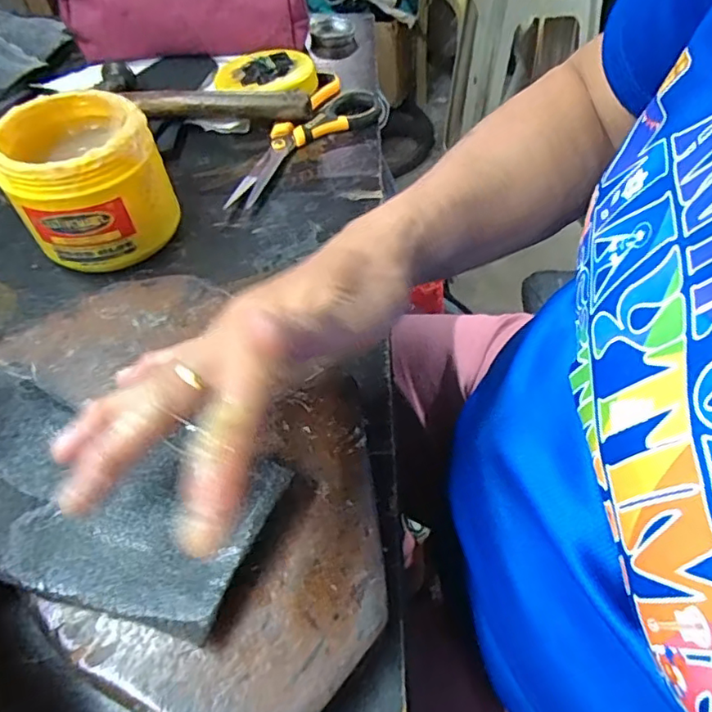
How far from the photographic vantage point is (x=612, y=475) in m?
0.193

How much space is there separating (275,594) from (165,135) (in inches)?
15.48

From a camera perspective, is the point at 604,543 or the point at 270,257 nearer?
the point at 604,543

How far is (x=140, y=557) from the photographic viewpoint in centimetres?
25.9

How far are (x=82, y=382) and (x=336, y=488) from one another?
0.160 meters

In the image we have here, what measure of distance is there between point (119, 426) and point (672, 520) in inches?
7.73

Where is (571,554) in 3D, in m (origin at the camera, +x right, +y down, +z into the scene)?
(0.090, 0.081, 0.230)

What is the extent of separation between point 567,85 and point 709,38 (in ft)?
0.438

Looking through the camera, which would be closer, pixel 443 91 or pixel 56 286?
pixel 56 286

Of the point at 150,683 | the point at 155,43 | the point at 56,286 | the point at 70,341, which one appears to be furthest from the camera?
the point at 155,43

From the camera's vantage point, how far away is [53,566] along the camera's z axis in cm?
26.2

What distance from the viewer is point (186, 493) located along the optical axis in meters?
0.215

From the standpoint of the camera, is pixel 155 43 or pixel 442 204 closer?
pixel 442 204

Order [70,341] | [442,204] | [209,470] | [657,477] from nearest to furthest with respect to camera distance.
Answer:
[657,477], [209,470], [442,204], [70,341]

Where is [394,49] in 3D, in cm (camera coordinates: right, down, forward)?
(11.2, -85.4, 154.4)

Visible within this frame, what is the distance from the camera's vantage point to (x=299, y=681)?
0.773ft

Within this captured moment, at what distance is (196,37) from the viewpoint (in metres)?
0.551

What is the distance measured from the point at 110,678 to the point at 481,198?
0.895 ft

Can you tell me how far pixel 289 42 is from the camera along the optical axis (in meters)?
0.561

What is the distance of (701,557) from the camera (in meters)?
0.151

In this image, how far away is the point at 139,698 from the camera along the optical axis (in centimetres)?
23.8

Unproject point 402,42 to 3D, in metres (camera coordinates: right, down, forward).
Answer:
(0.136, -0.880, 1.555)

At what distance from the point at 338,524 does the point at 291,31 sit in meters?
0.496
